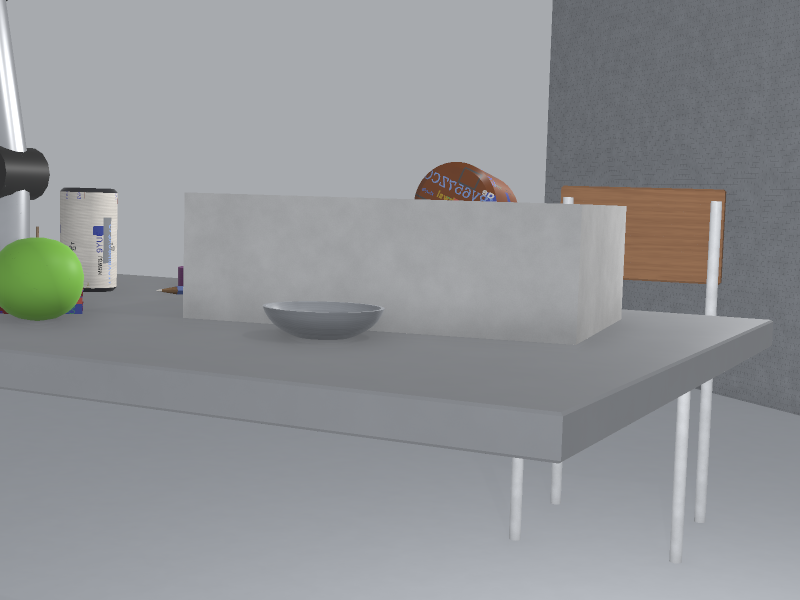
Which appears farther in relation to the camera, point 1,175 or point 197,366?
point 1,175

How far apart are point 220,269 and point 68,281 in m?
0.142

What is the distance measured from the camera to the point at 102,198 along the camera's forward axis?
1380 millimetres

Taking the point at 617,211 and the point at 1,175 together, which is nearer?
the point at 617,211

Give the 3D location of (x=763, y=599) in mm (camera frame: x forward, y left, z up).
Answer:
(2433, -750, -618)

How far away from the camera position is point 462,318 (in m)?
1.040

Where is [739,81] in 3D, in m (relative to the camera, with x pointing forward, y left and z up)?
(4.987, -1.436, 0.924)

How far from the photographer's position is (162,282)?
157.4 cm

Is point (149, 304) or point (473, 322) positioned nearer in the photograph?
point (473, 322)

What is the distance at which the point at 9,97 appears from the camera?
1470 mm

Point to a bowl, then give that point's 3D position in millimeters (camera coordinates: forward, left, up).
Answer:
(323, 321), at (962, 62, -18)

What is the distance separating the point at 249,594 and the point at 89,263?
117.6 cm

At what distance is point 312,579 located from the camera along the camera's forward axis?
2.473 metres

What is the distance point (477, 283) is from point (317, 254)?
15.4 centimetres

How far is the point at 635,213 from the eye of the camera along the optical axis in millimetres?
3037

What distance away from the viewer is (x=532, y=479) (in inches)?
135.22

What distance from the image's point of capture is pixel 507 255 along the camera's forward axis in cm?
102.3

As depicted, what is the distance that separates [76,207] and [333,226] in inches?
17.22
